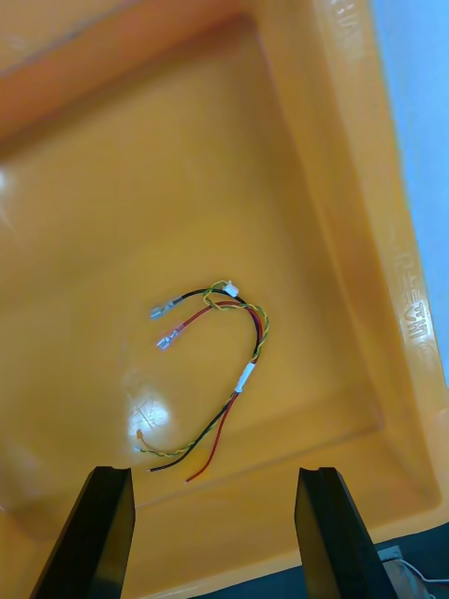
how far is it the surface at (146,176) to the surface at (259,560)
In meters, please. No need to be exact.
0.24
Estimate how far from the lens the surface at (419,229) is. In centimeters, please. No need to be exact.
21
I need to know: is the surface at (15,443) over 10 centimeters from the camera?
yes
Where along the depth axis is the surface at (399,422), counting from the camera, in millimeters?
237
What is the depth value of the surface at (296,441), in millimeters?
272
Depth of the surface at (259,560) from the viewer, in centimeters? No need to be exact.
23
